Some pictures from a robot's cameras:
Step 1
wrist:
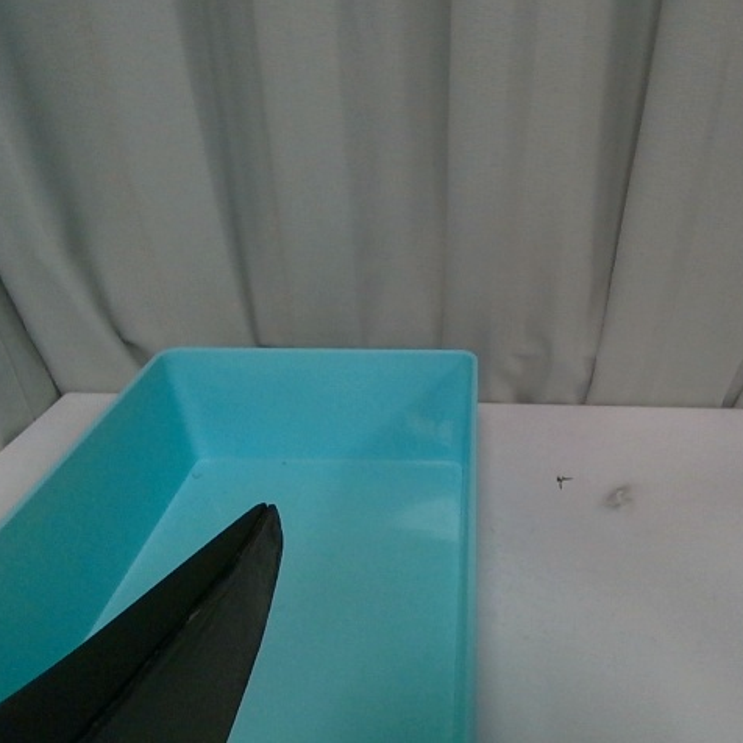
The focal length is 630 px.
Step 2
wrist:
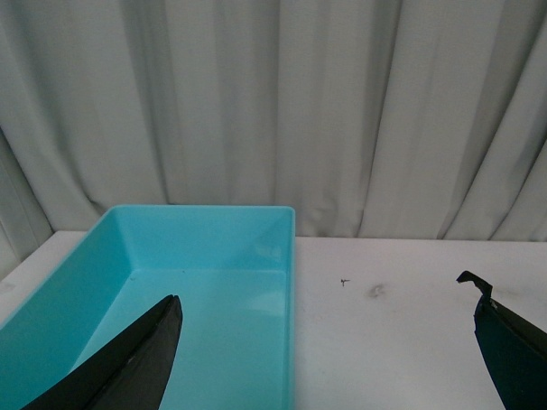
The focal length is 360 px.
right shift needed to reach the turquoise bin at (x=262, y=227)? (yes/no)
no
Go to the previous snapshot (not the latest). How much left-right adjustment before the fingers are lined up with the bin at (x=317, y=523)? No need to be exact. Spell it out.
left one hundred eighteen millimetres
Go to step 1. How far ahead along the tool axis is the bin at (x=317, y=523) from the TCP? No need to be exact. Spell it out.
two hundred sixty-six millimetres
